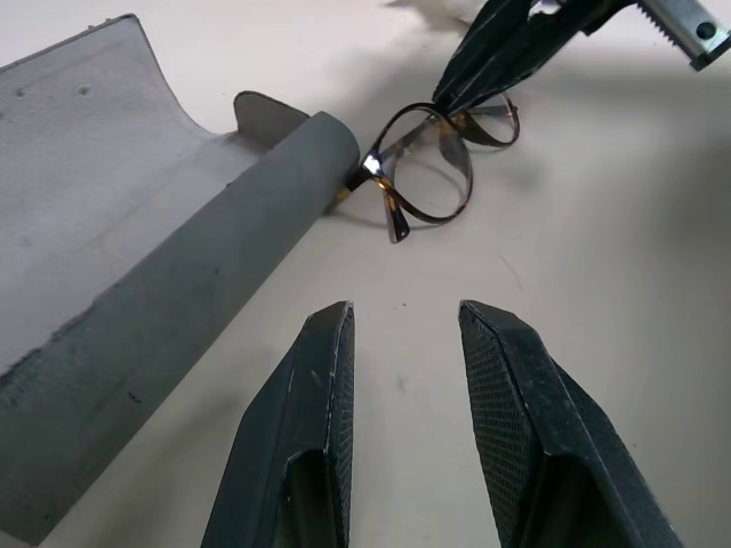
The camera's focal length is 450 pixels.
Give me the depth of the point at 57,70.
15.7 centimetres
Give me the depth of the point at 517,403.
6.5 centimetres
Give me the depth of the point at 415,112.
22.2 centimetres
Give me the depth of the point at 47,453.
9.4 centimetres
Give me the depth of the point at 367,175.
17.5 centimetres
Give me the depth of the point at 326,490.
6.1 centimetres
